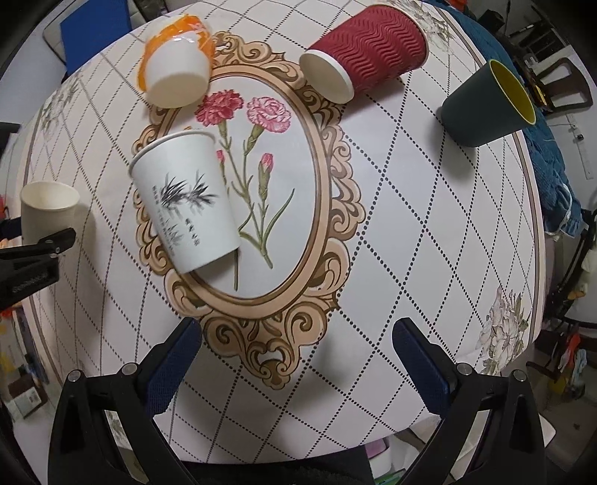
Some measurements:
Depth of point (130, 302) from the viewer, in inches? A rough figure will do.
8 in or so.
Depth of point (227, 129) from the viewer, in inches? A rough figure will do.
8 in or so.
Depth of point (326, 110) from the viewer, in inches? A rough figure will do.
8 in or so.
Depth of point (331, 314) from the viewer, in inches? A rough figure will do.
8 in or so.
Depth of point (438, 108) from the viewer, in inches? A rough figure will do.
8 in or so.
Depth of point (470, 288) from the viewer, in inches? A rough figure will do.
8 in or so.
